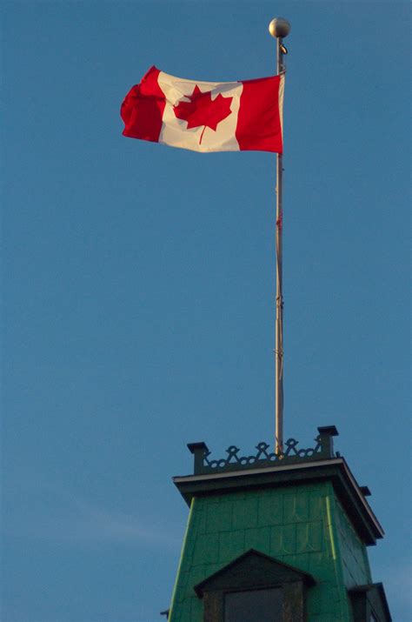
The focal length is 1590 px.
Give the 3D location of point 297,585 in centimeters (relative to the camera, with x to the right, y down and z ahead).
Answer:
(222, 665, 3859)

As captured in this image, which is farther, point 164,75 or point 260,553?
point 164,75

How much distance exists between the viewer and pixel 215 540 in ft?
134

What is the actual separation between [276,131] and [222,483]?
11033 mm

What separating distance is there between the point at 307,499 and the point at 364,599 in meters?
3.07

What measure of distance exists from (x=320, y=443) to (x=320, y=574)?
3.77 metres

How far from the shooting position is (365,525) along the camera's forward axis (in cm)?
4291

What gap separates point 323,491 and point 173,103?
1374 cm

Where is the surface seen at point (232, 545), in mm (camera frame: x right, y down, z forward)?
(674, 5969, 40562)

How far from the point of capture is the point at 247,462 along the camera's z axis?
41688 mm

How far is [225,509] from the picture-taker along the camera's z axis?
41469 millimetres

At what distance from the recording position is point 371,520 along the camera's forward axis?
1702 inches

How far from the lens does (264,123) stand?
46844 mm

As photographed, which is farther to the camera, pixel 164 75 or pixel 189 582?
pixel 164 75

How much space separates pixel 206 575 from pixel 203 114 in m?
14.7

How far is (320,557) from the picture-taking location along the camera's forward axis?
39.6 meters

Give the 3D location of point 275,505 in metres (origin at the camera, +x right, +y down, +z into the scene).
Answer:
(1.80, 5.01, 41.00)

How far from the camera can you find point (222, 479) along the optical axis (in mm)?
41656

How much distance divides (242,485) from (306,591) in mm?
3746

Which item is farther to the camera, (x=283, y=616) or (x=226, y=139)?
(x=226, y=139)

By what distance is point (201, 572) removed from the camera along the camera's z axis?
4025 centimetres
